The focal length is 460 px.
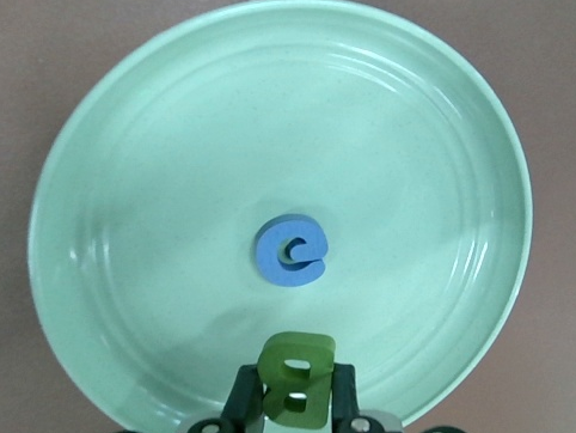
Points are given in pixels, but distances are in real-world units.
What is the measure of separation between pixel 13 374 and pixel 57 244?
0.259 feet

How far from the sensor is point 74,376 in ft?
0.594

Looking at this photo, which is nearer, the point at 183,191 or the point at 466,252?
the point at 183,191

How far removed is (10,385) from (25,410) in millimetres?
15

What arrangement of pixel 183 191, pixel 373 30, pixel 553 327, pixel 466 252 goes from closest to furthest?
pixel 373 30
pixel 183 191
pixel 466 252
pixel 553 327

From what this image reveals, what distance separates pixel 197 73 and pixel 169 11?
2.5 cm

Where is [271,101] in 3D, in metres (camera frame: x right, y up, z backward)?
(-0.006, 0.044, -0.178)

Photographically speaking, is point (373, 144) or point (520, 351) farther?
point (520, 351)

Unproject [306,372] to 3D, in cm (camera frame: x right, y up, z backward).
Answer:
(0.6, -5.0, -14.8)

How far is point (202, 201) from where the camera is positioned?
0.615 feet

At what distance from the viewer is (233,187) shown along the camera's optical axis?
0.615 feet

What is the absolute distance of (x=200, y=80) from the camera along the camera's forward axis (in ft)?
0.559

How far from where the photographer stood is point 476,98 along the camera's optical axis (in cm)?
16.9

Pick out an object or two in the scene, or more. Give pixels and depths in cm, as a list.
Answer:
- green letter [296, 378]: 14.6 cm

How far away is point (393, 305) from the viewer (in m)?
0.215

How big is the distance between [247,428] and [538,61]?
186 millimetres

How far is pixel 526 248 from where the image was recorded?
0.190 metres

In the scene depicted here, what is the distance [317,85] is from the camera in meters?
0.178
